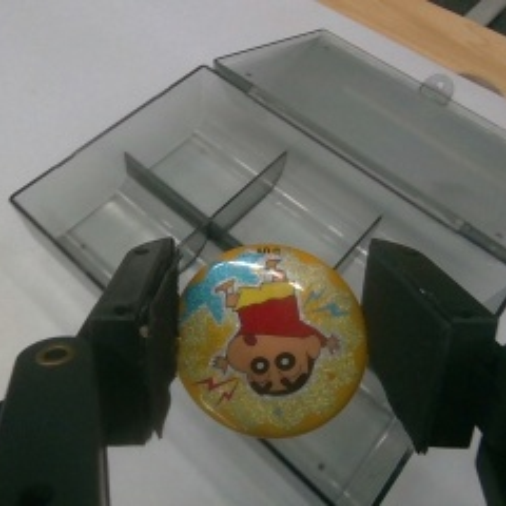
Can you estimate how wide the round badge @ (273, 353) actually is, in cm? about 3.6 cm
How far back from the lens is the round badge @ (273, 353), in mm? about 84 mm
